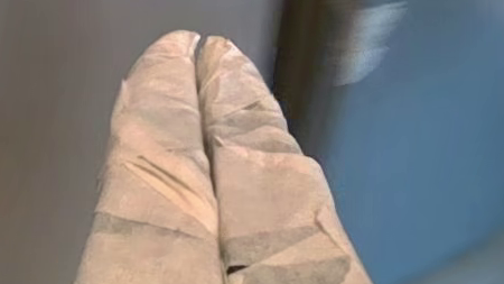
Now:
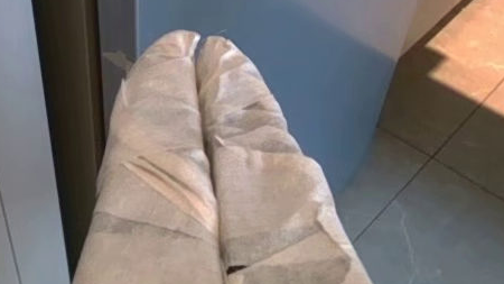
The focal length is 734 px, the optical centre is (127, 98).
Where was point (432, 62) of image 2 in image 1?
out of view
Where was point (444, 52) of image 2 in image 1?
out of view
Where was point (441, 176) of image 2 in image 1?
out of view
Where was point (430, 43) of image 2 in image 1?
out of view
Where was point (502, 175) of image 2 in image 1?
out of view
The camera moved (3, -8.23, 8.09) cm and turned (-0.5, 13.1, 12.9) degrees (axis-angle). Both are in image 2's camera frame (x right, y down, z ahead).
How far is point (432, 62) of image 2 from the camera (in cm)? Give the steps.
Match in image 1: out of view, so can't triangulate
Depth by eye ~ 155.1 cm
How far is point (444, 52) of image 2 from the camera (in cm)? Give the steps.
Match in image 1: out of view, so can't triangulate
Depth by eye ~ 157.2 cm
